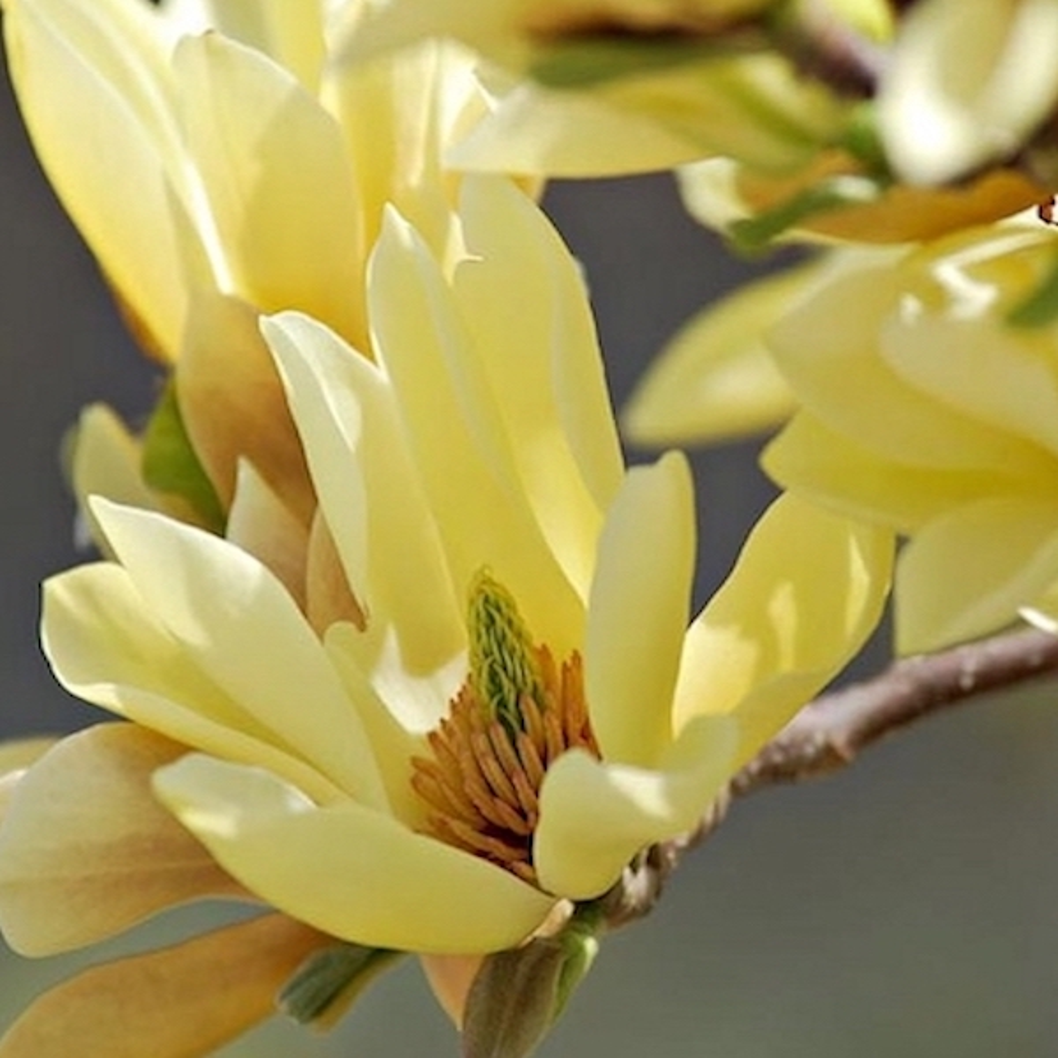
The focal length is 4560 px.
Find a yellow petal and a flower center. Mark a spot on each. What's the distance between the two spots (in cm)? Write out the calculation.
Yellow petal: pixel (461, 436), depth: about 52.4 cm
Flower center: pixel (499, 737), depth: about 53.8 cm
Gap across the image: about 3.6 cm
Depth gap = 53.8 - 52.4 = 1.4 cm
Distance = sqrt(gap across the image^2 + depth gap^2) = sqrt(3.6^2 + 1.4^2) = 3.9 cm
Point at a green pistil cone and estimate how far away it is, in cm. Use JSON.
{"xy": [501, 653], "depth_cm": 53.4}
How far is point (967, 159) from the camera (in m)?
0.412
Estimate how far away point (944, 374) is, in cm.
45.3
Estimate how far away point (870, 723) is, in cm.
60.3
